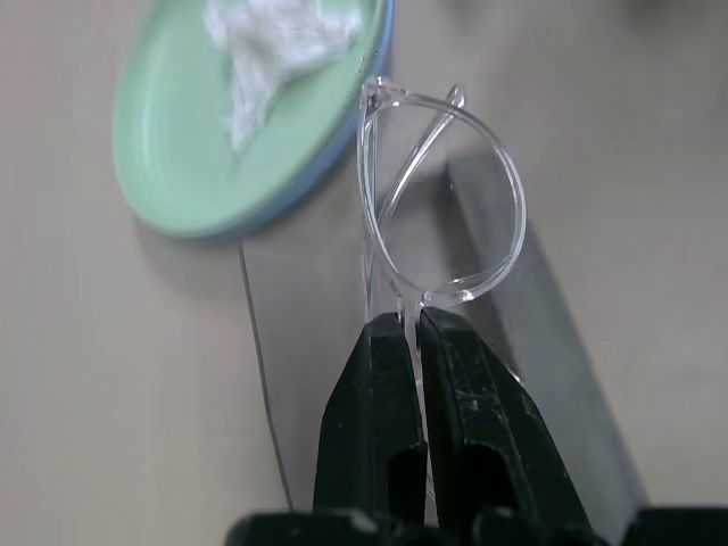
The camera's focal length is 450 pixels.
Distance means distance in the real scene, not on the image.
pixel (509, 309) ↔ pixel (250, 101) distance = 19.4 cm
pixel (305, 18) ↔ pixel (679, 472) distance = 25.4 cm
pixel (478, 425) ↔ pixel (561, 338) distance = 8.7 cm
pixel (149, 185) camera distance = 27.4 cm
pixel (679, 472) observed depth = 13.7 cm
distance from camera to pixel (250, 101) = 25.6 cm
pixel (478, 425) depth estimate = 6.3 cm
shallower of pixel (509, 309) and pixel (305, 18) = pixel (509, 309)
